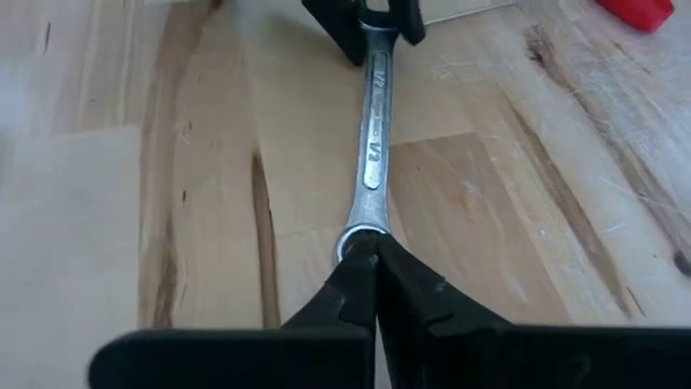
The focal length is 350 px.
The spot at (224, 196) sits 106 millimetres from the camera.
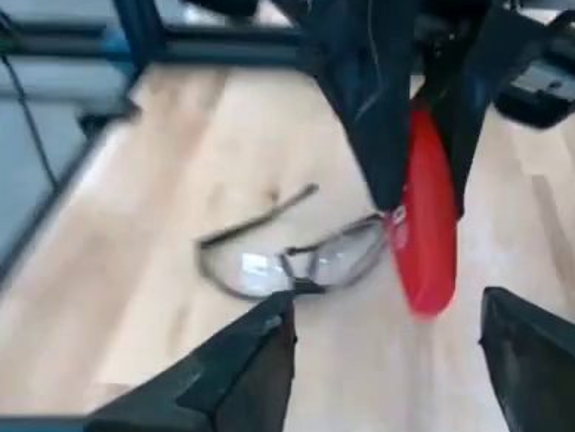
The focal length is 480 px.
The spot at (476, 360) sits 293 millimetres from the camera.
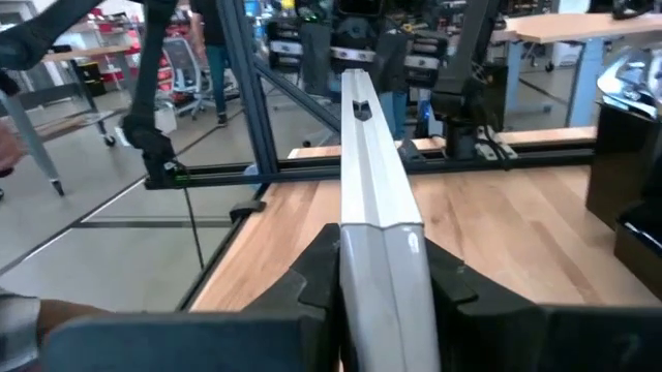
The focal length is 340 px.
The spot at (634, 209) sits 312 millimetres from the camera.
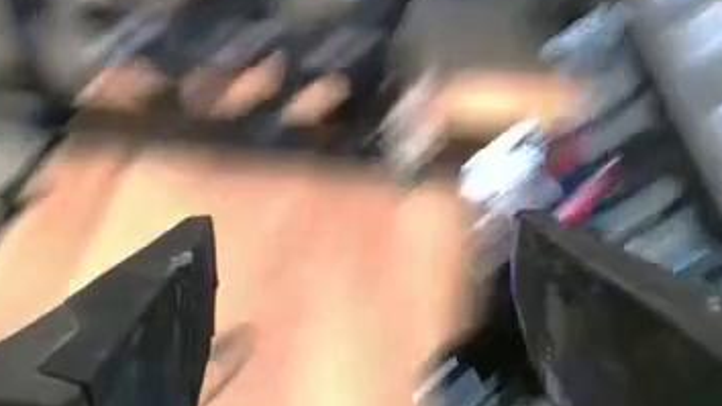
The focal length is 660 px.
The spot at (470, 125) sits 833 millimetres from the camera.
